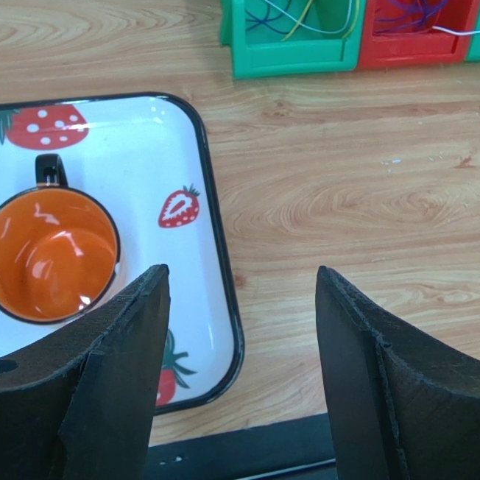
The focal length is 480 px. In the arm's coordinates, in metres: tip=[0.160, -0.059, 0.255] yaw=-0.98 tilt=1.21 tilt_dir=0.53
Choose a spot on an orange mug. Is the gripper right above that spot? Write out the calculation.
Orange mug: at (50, 239)
Where the gripper would land: (195, 342)
Gap right in the picture ≈ -0.116 m
Gap up in the picture ≈ 0.074 m
Picture right, in the arm's axes = (cos(yaw), sin(yaw)) = (cos(-0.98), sin(-0.98)) = (0.557, -0.830)
Picture up, in the arm's axes = (-sin(yaw), cos(yaw)) = (0.830, 0.557)
Move = gap right * picture right + gap up * picture up = -0.116 * (0.557, -0.830) + 0.074 * (0.830, 0.557) = (-0.003, 0.137) m
Target = tip + move = (0.160, -0.059) + (-0.003, 0.137) = (0.157, 0.078) m
Length of the move = sqrt((-0.003)^2 + 0.137^2) = 0.137 m
Lined up (within 0.02 m)? 0.137 >= 0.02, so no
